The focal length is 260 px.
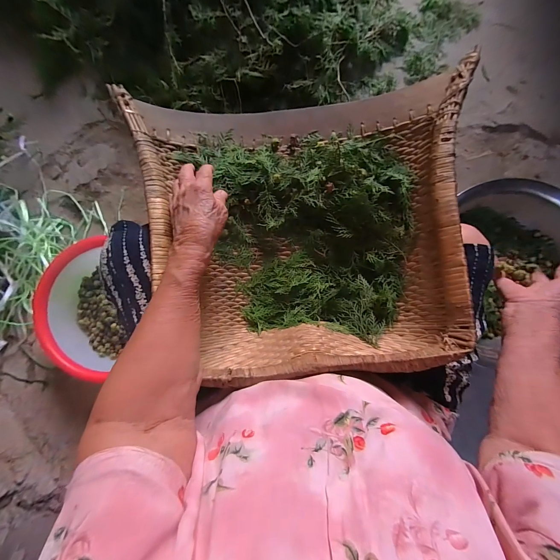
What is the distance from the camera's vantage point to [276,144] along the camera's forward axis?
1.442 feet

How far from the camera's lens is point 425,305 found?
0.364 meters

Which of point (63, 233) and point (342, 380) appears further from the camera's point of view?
point (63, 233)

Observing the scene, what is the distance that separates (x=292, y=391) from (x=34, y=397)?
87.8cm

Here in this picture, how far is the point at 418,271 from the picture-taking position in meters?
0.380

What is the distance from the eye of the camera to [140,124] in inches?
15.08

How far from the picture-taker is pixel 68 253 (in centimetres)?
68.2

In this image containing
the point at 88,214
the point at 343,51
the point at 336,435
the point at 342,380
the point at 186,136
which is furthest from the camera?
the point at 88,214

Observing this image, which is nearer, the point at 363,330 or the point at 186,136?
the point at 363,330

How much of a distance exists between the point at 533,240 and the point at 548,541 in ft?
2.576

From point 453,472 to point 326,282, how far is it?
27.3cm

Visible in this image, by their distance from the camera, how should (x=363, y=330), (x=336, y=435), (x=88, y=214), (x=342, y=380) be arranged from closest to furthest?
(x=336, y=435) → (x=342, y=380) → (x=363, y=330) → (x=88, y=214)

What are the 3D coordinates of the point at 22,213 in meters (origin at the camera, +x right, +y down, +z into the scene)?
(-0.722, -0.187, 0.727)

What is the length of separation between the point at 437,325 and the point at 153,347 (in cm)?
34.3

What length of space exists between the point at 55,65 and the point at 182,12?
413 mm

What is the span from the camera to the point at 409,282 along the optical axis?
391mm

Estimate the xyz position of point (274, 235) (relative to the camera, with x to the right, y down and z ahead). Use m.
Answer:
(-0.010, -0.075, 0.436)

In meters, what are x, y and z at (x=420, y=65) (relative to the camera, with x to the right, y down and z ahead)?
(0.417, -0.637, 0.772)

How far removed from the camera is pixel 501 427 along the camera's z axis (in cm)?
30.1

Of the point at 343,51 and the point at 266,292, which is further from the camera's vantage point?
the point at 343,51

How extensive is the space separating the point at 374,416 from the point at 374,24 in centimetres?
102.1

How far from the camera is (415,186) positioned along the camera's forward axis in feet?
1.294

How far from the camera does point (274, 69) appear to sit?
2.287 ft
